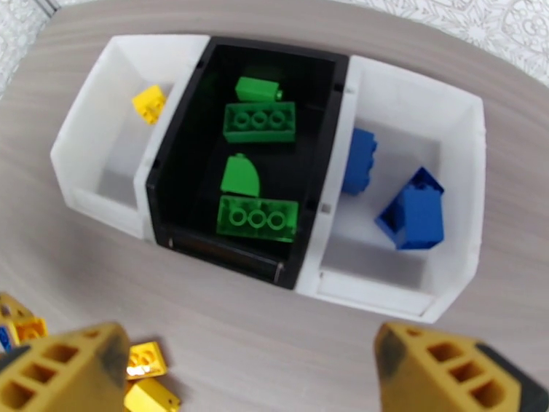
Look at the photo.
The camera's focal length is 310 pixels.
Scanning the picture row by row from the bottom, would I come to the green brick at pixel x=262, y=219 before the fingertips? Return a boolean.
False.
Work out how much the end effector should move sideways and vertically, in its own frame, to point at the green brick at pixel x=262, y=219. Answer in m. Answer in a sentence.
The sideways and vertical offset from the gripper's axis to the green brick at pixel x=262, y=219 is 0.003 metres right and 0.050 metres down.
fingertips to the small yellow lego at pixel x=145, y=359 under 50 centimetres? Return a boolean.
true
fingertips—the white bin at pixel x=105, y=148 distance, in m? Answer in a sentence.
From the end effector fingertips to the white bin at pixel x=105, y=148 it is 0.289 metres.
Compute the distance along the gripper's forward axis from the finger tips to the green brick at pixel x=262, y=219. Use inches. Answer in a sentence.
Along the gripper's pointing direction, the green brick at pixel x=262, y=219 lies ahead of the fingertips by 6.2 inches.
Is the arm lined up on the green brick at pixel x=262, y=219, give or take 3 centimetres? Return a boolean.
false
